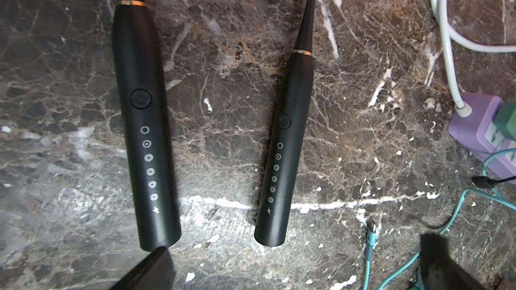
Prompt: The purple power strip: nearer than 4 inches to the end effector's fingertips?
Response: No

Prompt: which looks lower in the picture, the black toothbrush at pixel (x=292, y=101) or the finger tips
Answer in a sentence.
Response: The finger tips are lower in the picture.

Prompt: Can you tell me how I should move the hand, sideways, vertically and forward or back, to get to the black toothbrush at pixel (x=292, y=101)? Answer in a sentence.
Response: To land the fingertips on the black toothbrush at pixel (x=292, y=101), translate the gripper 0 inches to the left, 1 inch up and 4 inches forward.

